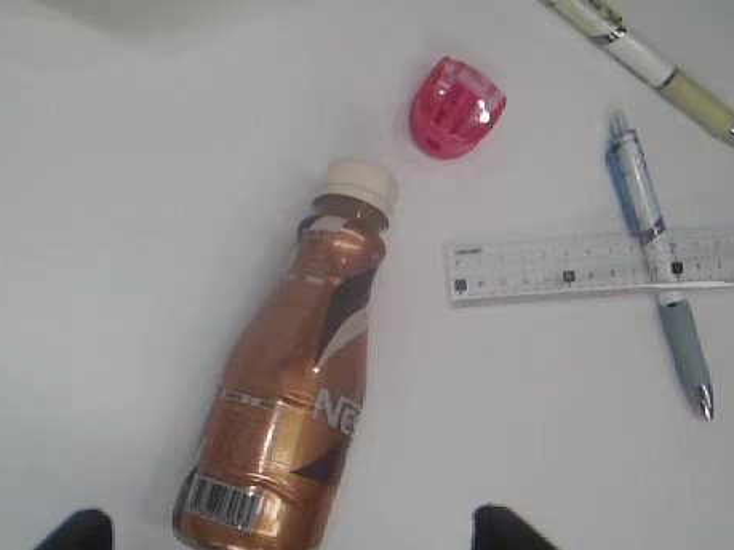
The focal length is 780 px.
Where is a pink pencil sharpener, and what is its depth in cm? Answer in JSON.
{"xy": [456, 107], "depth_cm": 35.0}
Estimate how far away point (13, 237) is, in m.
0.334
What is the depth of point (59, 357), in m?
0.331
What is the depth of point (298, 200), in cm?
35.2
